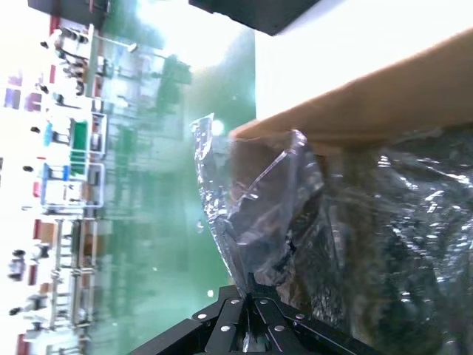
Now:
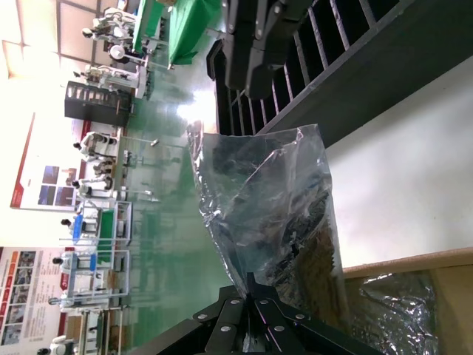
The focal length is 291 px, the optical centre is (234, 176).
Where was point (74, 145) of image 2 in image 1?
[41, 44]
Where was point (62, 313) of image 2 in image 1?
[35, 220]
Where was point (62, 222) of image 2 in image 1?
[31, 129]
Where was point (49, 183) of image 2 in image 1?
[14, 85]
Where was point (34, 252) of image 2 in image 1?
[2, 159]
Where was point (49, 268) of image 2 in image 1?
[19, 176]
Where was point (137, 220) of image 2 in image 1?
[113, 135]
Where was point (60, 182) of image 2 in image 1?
[27, 86]
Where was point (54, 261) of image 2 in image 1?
[24, 169]
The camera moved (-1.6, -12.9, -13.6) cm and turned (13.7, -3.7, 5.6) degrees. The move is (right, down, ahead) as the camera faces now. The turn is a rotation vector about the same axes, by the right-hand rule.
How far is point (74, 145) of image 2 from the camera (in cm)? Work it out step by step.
In image 1: (41, 44)
Lens distortion: small
Without the rotation = (41, 44) rotated by (-13.7, 3.7, -5.6) degrees = (71, 140)
Disparity in y = 140 - 145 = -5 px, too small to triangulate
Depth ≈ 676.0 cm
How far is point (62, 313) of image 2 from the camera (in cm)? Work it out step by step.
In image 1: (35, 220)
Lens distortion: small
Without the rotation = (35, 220) rotated by (-13.7, 3.7, -5.6) degrees = (57, 311)
Disparity in x = 57 - 62 = -5 px, too small to triangulate
Depth ≈ 599.7 cm
